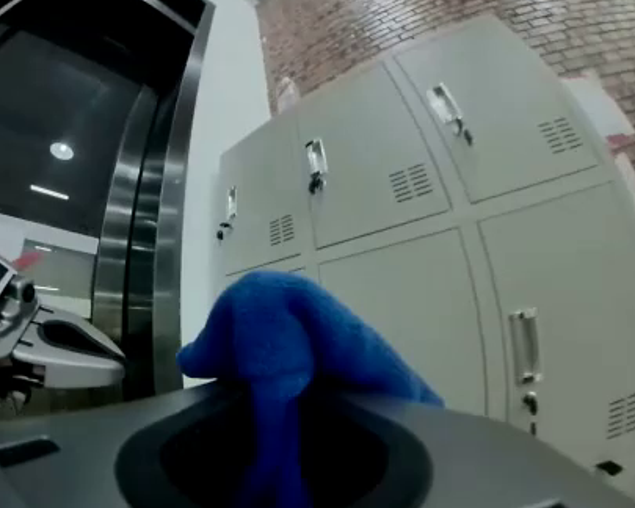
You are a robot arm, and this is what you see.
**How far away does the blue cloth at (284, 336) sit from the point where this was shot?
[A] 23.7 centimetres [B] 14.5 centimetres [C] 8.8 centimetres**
[C]

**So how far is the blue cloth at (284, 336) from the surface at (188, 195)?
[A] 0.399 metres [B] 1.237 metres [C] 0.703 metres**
[C]

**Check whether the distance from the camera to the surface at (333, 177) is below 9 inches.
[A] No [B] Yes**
[A]

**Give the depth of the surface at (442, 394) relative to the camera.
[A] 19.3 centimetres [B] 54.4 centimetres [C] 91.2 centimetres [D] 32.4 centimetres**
[D]

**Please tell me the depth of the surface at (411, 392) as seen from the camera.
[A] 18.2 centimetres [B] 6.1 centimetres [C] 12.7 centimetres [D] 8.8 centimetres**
[D]

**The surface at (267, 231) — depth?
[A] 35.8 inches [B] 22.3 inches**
[B]

